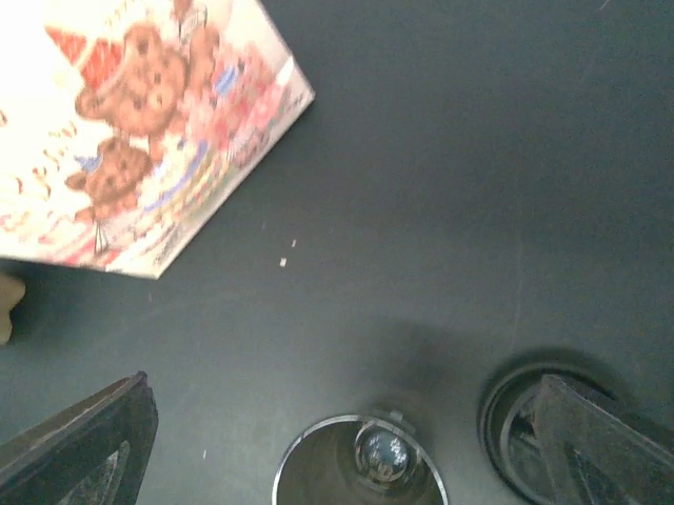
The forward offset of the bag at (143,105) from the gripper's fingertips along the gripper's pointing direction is 16.3 cm.
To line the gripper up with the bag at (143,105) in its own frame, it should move 10.9 cm left and 4.7 cm up.
